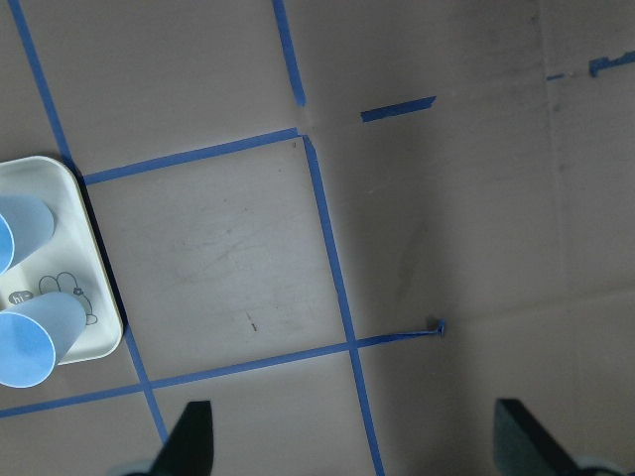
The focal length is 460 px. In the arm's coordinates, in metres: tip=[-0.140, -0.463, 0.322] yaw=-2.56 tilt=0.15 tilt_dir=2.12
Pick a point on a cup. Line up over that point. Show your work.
Cup: pixel (41, 327)
Where the gripper would land: (333, 217)
Error right in the picture ≈ -0.265 m
Error up in the picture ≈ -0.082 m
Picture right, in the arm's axes = (cos(yaw), sin(yaw)) = (cos(-2.56), sin(-2.56)) = (-0.836, -0.549)
Picture up, in the arm's axes = (-sin(yaw), cos(yaw)) = (0.549, -0.836)
Move = error right · picture right + error up · picture up = -0.265 · (-0.836, -0.549) + (-0.082) · (0.549, -0.836) = (0.177, 0.214) m
Goal = tip + move = (-0.140, -0.463) + (0.177, 0.214) = (0.037, -0.249) m
Length of the move = √(0.177² + 0.214²) = 0.278 m
Lined up already (within 0.02 m)? 0.278 ≥ 0.02, so no
